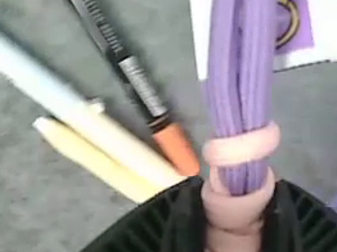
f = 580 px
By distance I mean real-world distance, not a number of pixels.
Measure the point at (115, 130) to the point at (89, 141), straight line. Reply in plain English. The estimated distance from the point at (89, 141) to the point at (115, 130) is 12 millimetres.
Measure the point at (31, 166) to the point at (302, 116), straight line. Reply in plain English. The estimated distance from the point at (302, 116) to the point at (31, 166) is 124 millimetres.
Measure the point at (284, 160) to the point at (103, 152), straight line. Reply in plain English. The estimated distance from the point at (103, 152) to the point at (284, 160) is 84 millimetres.
Let me know the depth of the point at (17, 150). Reply in plain English. The camera depth at the point at (17, 150) is 265 millimetres.
If I'm looking through this camera, how far away is the point at (89, 141)? Reply in plain English. The point at (89, 141) sits 262 millimetres from the camera.
